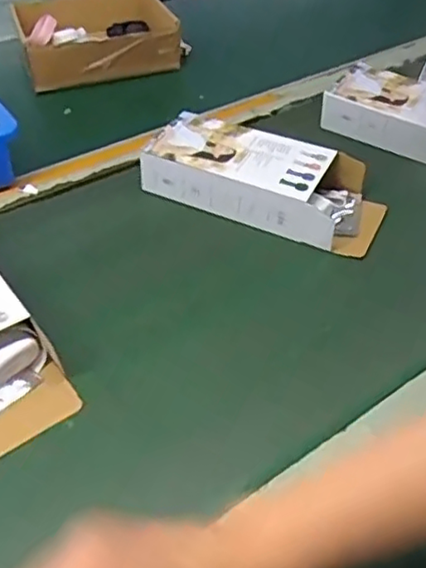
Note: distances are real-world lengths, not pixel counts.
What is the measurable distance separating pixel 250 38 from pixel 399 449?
131.9cm

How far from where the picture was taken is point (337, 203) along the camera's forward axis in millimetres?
659

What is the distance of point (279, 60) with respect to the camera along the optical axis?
59.31 inches

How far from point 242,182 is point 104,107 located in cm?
34.5

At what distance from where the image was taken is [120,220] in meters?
0.648

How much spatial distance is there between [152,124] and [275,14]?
621mm

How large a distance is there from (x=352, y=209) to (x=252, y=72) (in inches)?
39.94

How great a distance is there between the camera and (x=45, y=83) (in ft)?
2.753

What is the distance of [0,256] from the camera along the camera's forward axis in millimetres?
614

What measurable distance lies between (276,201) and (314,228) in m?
0.046

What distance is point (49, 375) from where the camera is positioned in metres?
0.522

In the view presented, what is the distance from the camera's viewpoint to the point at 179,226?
64.7cm

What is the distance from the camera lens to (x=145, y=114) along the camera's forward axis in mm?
919

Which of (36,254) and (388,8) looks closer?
(36,254)

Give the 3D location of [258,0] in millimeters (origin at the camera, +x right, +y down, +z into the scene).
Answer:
(99, -626, 1358)

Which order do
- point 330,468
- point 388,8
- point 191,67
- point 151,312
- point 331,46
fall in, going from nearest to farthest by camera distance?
point 330,468 → point 151,312 → point 388,8 → point 331,46 → point 191,67

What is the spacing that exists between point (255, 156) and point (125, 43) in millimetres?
304

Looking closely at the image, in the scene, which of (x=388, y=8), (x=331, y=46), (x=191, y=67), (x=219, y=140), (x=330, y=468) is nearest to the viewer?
(x=330, y=468)

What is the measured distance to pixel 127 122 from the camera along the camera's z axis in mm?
905

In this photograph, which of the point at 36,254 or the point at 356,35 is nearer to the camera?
the point at 36,254

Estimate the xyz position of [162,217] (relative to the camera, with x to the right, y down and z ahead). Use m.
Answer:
(-0.052, -0.069, 0.656)

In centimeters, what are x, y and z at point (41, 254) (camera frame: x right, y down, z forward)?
(-16.6, -3.0, 62.3)

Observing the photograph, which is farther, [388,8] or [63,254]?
[388,8]
